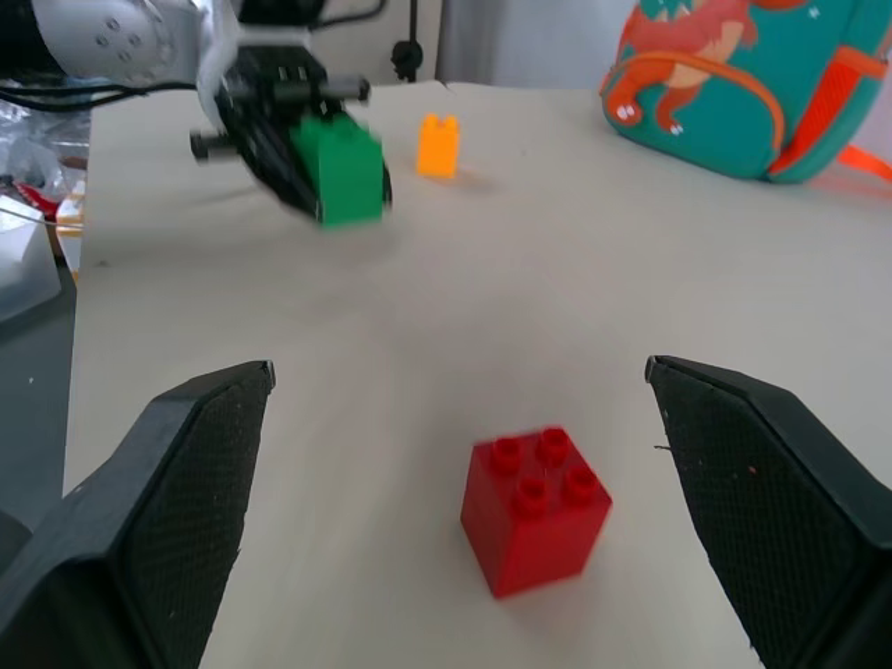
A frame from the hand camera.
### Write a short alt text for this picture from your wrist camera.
Two robot grippers work at a pale table with colorful toy blocks and a teal bag.

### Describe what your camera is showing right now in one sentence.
A red studded toy block stands on a pale table between my dark gripper fingers, while another robot arm holds a green block near a small yellow-orange block and a teal bag with orange trim.

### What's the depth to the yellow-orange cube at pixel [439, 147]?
~0.442 m

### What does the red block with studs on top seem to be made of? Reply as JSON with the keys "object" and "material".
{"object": "red block", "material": "plastic"}

